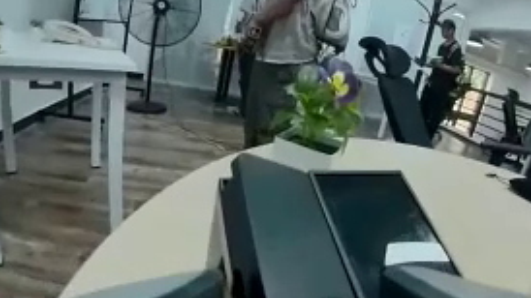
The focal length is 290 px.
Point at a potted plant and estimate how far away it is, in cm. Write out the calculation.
Position in the image: (311, 132)
Edges: (295, 103), (353, 130)
Apparent size = √((353 - 295)² + (130 - 103)²) = 64 px
Real size ≈ 6.8 cm
Distance from the camera = focal length × real size / apparent size = 290 × 6.8 / 64 = 30.8 cm
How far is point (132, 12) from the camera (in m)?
2.495
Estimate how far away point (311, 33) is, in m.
1.396
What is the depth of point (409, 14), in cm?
482.3
